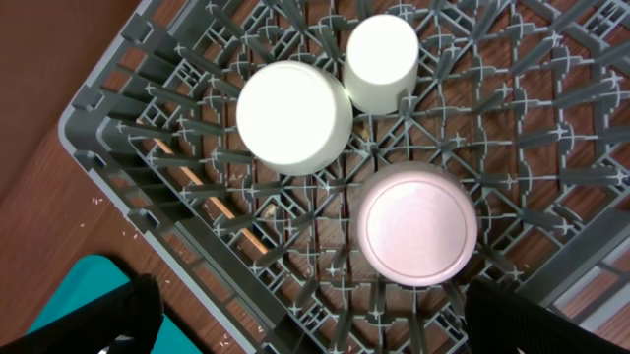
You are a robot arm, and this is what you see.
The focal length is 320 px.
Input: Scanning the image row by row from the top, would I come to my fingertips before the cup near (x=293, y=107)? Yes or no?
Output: No.
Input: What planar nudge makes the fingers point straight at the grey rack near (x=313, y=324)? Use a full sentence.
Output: To point right at the grey rack, I need to shift 0.001 m right and 0.247 m down.
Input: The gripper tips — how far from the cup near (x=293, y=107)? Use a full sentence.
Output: The cup near (x=293, y=107) is located 0.223 m from the end effector's fingertips.
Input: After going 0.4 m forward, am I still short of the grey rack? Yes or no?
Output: no
